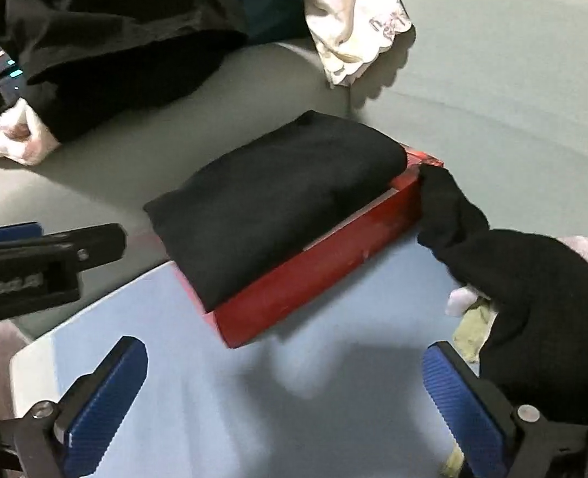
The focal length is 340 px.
Now find how far the surface at [487, 188] is from the surface at [49, 386]. Answer: 0.629 m
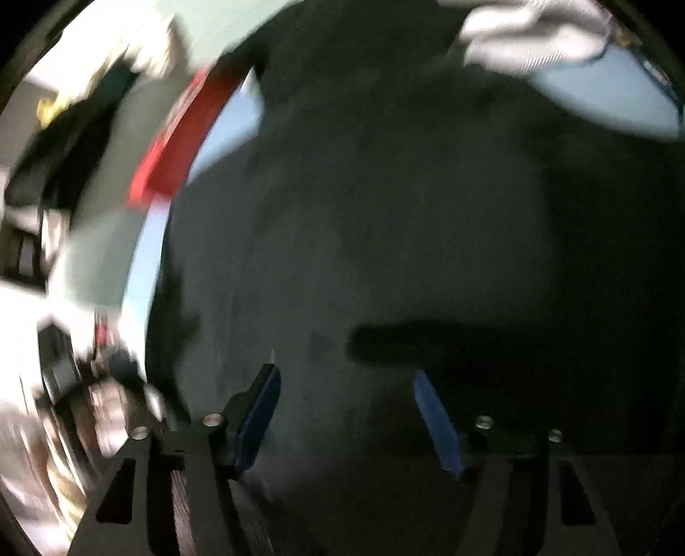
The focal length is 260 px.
Now find how far the surface at [402, 405] is from the surface at [559, 242]. Answer: 0.130 m
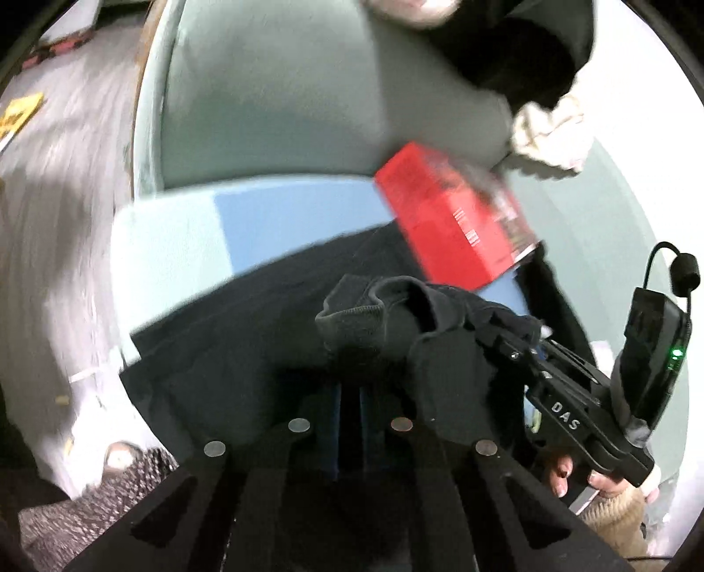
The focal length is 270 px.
Now find how far the surface at [189, 395] is from the surface at [244, 114]. Answer: 0.230 m
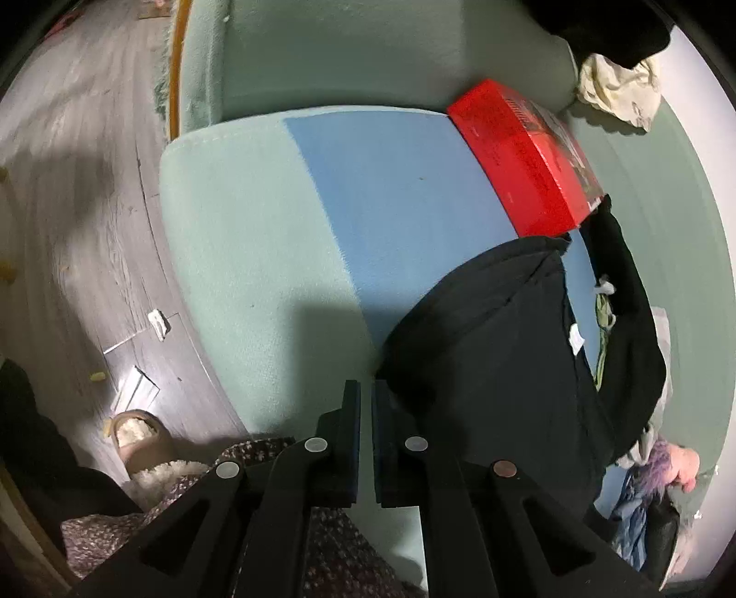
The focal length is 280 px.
Now find how far the surface at [436, 323] is from the surface at [195, 305]. Answer: 0.131 m
